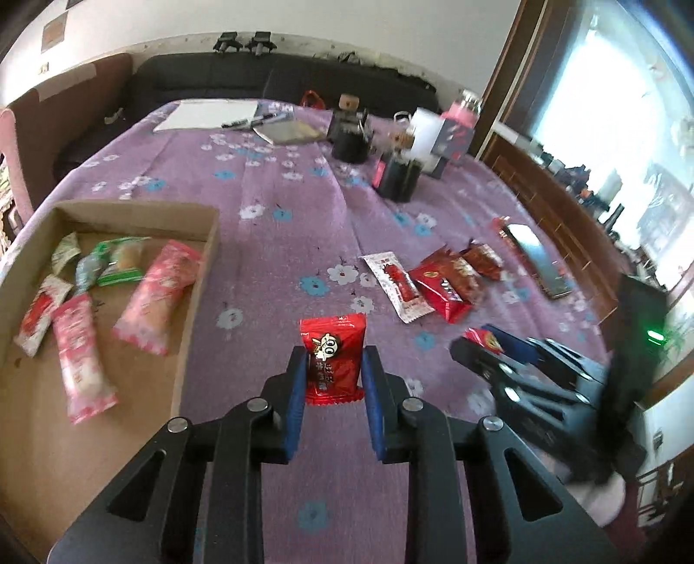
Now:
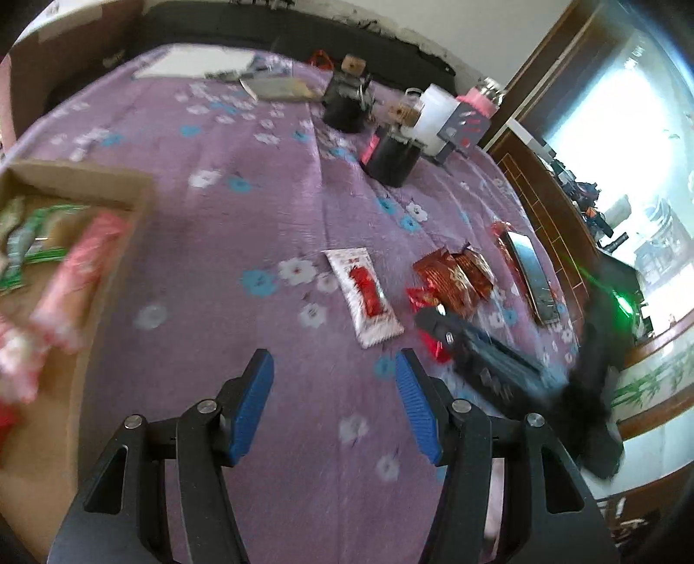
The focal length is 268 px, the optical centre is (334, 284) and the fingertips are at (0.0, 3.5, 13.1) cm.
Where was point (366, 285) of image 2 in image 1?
[398, 277]
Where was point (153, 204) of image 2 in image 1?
[218, 232]
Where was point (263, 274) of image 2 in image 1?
[317, 279]
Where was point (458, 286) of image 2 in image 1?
[462, 273]
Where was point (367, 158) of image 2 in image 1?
[378, 182]
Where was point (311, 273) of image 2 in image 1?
[354, 274]
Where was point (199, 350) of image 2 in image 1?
[275, 341]
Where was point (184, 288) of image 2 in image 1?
[254, 295]
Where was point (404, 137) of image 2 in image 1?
[404, 159]
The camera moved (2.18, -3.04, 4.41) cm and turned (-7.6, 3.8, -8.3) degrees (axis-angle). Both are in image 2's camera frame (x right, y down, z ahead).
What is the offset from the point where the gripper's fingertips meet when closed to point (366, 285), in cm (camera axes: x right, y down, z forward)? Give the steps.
In image 1: (398, 277)
Lens distortion: small
Without the rotation = (398, 277) rotated by (7.6, -3.8, 8.3) degrees = (383, 250)
Disparity in y = 250 - 285 = -35 px
Pixels from centre = 250 - 284 = -34 px
Depth = (focal length * move down - pixels from centre * move ahead) / disparity = (268 * (-3.04) - (-34) * 4.41) / (-35) = (-814.72 - (-149.94)) / (-35) = -664.78 / (-35) = 19.0 cm
Right of the camera = (x - centre x) * depth / focal length = (366 - 334) * 19.0 / 268 = 2.3 cm
Down from the camera = (y - centre y) * depth / focal length = (285 - 284) * 19.0 / 268 = 0.1 cm
From the fingertips = (right, down, depth) - fingertips = (2.3, 0.1, 19.0) - (0.0, 3.5, 13.1) = (2.3, -3.4, 5.9) cm
Between the fingers? no
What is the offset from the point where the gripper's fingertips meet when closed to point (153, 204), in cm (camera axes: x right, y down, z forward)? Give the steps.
In image 1: (218, 232)
Lens distortion: too large to triangulate
Estimated depth ~ 16.6 cm
Right of the camera ~ -13.9 cm
Down from the camera ~ -6.2 cm
From the fingertips = (right, down, depth) - fingertips = (-13.9, -6.2, 16.6) - (0.0, 3.5, 13.1) = (-13.9, -9.7, 3.5) cm
Between the fingers? no
